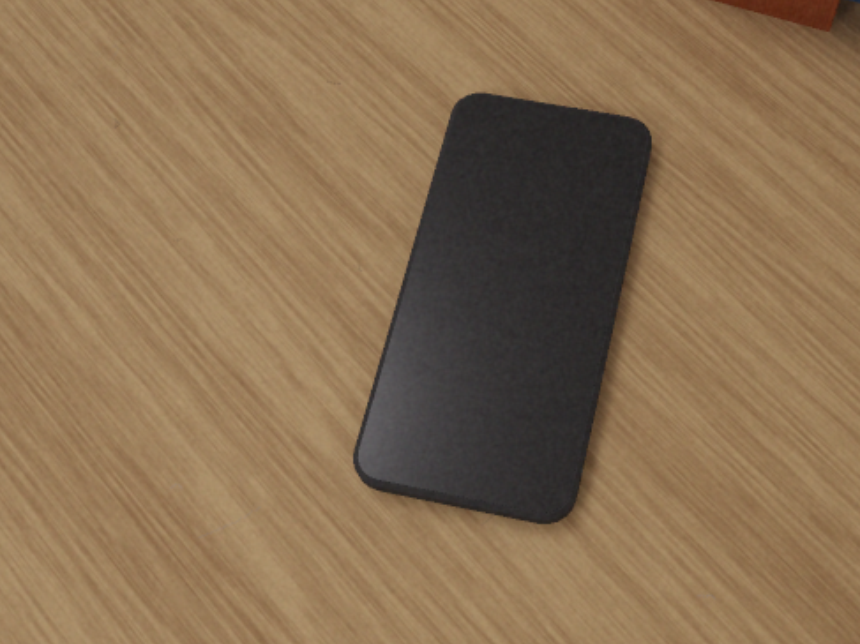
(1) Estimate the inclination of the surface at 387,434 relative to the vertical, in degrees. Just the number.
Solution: 90
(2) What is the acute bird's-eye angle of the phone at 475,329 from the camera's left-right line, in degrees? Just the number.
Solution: 76
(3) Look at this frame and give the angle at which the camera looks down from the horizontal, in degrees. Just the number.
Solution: 65
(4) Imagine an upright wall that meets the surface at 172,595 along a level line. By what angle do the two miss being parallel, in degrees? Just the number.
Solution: 90
